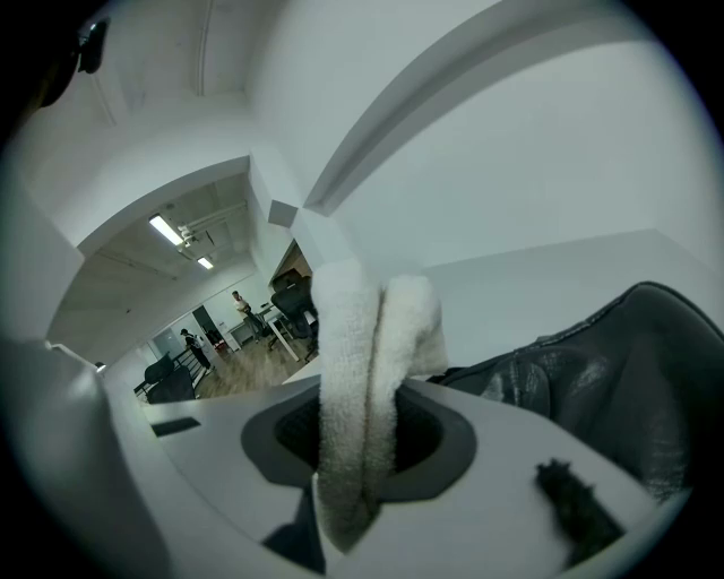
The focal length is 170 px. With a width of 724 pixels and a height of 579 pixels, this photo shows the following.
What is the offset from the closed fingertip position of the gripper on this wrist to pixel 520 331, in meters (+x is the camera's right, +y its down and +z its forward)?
(0.286, 0.021, 0.129)

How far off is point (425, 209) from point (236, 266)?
5735 millimetres

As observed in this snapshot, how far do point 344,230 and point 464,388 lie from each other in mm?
1231

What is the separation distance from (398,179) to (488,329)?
73.9 centimetres

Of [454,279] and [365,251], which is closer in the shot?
[454,279]

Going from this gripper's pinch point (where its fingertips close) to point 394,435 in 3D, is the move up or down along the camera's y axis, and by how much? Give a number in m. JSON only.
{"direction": "down", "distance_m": 0.028}

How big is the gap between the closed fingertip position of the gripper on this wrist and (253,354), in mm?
4498

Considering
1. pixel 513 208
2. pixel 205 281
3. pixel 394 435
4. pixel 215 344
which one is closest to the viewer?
pixel 394 435

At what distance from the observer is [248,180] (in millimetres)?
1957

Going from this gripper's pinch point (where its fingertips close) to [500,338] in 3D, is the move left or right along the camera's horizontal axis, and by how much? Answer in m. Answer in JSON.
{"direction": "right", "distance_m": 0.253}

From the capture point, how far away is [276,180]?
1.061 metres

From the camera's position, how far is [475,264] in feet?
1.915

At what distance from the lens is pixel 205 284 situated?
13.264 ft

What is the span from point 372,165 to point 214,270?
5.738m

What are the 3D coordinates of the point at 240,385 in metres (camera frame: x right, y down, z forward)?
(-2.142, 1.635, 2.339)

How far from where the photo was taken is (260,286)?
4.890m

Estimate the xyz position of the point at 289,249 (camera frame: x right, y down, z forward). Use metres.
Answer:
(-0.961, -0.529, 2.038)

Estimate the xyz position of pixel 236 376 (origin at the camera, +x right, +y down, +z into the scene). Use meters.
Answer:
(-2.575, 1.729, 2.760)

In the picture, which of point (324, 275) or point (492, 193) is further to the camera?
point (492, 193)

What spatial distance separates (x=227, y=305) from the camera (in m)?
4.396

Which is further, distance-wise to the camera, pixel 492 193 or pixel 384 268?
pixel 384 268

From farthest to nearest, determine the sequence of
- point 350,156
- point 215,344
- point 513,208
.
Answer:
point 215,344
point 350,156
point 513,208

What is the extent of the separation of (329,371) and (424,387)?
0.166 ft

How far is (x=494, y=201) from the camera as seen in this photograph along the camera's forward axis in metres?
0.483

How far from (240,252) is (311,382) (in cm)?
609.8

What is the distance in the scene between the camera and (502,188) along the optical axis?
0.438 meters

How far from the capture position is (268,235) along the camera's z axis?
2.369 metres
